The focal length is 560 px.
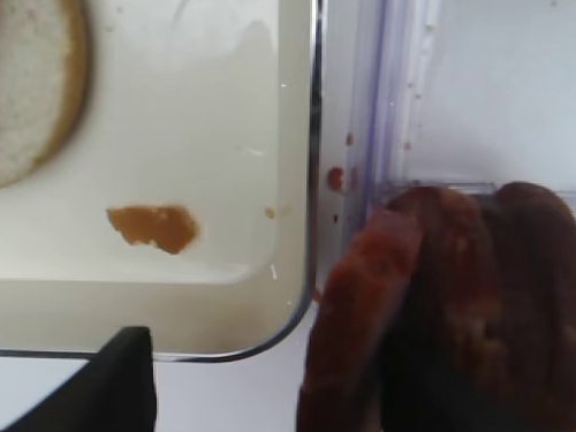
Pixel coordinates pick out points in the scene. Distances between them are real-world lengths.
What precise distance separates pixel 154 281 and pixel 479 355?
10.2 centimetres

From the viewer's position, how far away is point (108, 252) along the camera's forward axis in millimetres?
170

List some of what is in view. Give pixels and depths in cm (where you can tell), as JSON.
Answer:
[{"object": "meat patties", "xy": [358, 351], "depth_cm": 10.3}, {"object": "tray", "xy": [307, 189]}]

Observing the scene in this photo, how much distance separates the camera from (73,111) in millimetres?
143

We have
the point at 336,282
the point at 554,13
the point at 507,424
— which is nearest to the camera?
the point at 507,424

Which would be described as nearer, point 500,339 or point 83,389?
point 83,389

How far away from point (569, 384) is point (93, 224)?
129 mm

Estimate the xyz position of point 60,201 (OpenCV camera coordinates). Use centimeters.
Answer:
(-6.6, -0.4, 16.3)

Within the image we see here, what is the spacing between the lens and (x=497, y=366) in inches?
4.42

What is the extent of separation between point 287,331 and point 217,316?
0.026 metres

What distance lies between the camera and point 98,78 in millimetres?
147

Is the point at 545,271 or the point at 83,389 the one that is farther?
the point at 545,271

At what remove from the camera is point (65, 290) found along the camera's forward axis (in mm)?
174

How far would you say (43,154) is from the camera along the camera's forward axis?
14.4 cm

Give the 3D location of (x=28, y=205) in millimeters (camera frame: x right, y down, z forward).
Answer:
(-76, -3, 164)

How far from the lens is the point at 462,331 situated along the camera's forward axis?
110mm

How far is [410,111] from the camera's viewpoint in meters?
0.151

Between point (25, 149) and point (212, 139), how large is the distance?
0.157 feet
